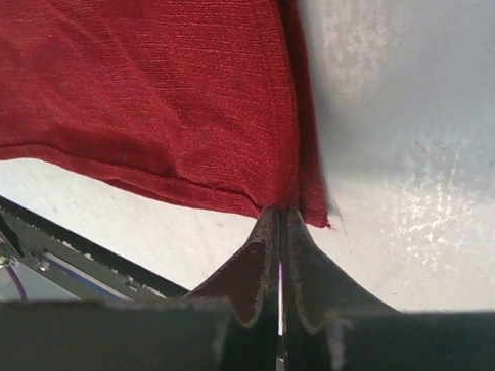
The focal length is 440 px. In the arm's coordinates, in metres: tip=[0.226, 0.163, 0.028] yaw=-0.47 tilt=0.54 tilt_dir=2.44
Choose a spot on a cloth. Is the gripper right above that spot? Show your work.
Cloth: at (85, 41)
Where the gripper would land: (298, 191)
Gap right in the image ~ -0.100 m
Gap up in the image ~ 0.030 m
Image right, in the arm's axes = (cos(yaw), sin(yaw)) = (cos(-0.47), sin(-0.47)) = (0.892, -0.453)
Image up, in the arm's axes = (-sin(yaw), cos(yaw)) = (0.453, 0.892)
Move = gap right * image right + gap up * image up = -0.100 * (0.892, -0.453) + 0.030 * (0.453, 0.892) = (-0.076, 0.072) m
Target = tip + move = (0.226, 0.163) + (-0.076, 0.072) = (0.150, 0.235) m
Length of the move = sqrt((-0.076)**2 + 0.072**2) = 0.105 m
Lined up (within 0.02 m)? 0.105 >= 0.02, so no
